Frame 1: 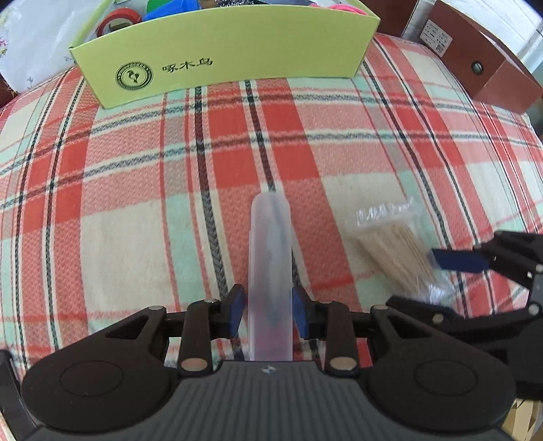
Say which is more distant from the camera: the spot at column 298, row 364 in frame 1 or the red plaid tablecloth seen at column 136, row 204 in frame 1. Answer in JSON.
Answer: {"estimate": "red plaid tablecloth seen at column 136, row 204 in frame 1"}
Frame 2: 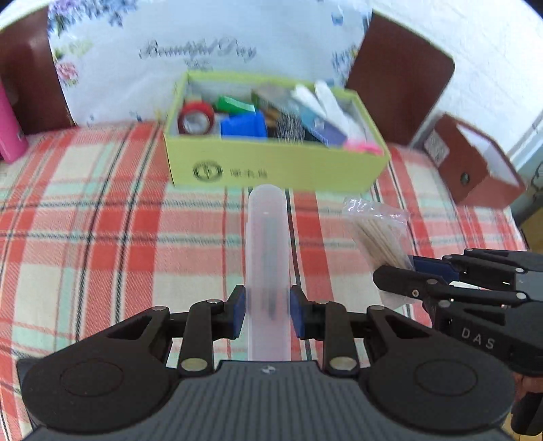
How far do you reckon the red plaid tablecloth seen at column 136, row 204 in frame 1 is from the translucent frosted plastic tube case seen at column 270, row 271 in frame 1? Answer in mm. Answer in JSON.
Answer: {"estimate_mm": 114}
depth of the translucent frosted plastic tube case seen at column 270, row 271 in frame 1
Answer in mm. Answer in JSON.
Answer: {"estimate_mm": 159}
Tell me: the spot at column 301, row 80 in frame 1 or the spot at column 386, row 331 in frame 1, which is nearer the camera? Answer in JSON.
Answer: {"estimate": "spot at column 386, row 331 in frame 1"}
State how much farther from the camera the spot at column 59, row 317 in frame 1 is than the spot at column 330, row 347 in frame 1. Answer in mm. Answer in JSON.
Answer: {"estimate_mm": 73}
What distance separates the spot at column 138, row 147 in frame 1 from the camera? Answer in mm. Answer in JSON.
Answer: {"estimate_mm": 188}
